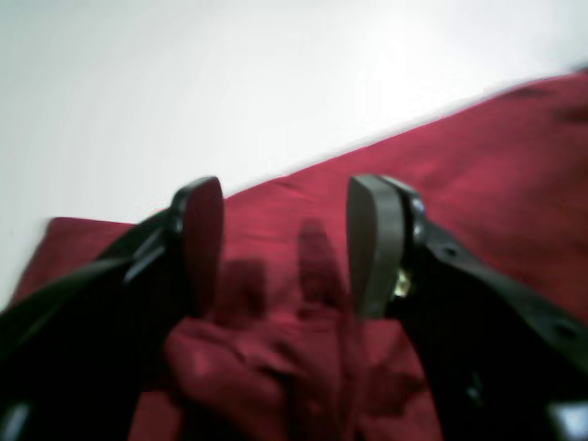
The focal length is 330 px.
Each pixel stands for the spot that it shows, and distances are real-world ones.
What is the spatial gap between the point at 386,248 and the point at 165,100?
206 millimetres

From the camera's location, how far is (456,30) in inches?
9.58

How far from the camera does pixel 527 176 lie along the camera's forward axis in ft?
0.635

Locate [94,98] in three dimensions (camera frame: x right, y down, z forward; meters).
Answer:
(-0.140, -0.086, 0.233)

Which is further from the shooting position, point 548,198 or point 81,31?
point 81,31

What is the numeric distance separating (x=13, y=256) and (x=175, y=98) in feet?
0.453

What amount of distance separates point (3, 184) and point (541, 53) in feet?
1.211

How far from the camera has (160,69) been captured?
24.1 cm

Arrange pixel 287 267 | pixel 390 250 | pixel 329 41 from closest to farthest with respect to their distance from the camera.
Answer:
1. pixel 390 250
2. pixel 287 267
3. pixel 329 41

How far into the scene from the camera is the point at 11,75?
24.4cm

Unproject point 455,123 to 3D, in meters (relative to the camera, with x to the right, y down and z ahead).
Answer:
(0.103, -0.062, 0.212)

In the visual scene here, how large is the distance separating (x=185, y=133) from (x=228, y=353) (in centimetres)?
13.9

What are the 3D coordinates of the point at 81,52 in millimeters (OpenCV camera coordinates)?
(-160, -126, 250)

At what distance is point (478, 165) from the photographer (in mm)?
201

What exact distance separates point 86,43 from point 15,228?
0.152 m

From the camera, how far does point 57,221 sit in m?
0.194

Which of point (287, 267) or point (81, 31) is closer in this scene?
point (287, 267)

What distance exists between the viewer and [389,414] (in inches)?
5.86

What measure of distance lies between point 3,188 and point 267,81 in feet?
0.603

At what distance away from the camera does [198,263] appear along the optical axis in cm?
9.5

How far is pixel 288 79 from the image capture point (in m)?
0.234

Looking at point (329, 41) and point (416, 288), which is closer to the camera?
point (416, 288)

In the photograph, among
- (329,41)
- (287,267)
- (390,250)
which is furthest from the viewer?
(329,41)
